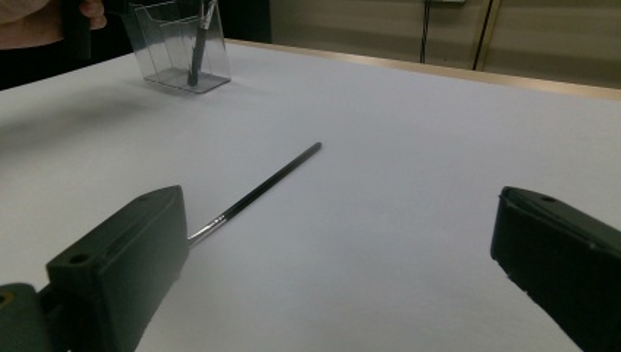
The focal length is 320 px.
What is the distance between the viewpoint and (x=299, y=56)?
1.668 feet

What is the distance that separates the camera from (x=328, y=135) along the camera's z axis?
0.999 ft

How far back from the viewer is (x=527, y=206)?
0.079 m

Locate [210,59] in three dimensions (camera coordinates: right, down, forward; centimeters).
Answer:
(-12.6, -14.7, 40.1)

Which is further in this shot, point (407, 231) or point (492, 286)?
point (407, 231)

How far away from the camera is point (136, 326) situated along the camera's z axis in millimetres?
64

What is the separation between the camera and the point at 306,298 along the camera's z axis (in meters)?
0.169

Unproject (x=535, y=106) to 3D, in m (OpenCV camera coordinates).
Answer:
(0.236, -0.072, 0.330)

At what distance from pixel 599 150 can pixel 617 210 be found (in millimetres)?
80

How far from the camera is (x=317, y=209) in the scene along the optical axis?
224mm

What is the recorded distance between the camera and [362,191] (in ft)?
0.775

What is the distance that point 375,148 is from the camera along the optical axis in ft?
0.923

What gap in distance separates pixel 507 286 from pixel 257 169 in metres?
0.190

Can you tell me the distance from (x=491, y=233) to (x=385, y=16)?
143.9 cm

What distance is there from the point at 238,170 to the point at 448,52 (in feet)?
4.562

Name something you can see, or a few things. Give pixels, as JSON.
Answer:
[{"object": "clear plastic holder", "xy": [176, 47]}]

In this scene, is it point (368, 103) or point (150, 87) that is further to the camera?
point (150, 87)

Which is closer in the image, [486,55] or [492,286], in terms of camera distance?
[492,286]
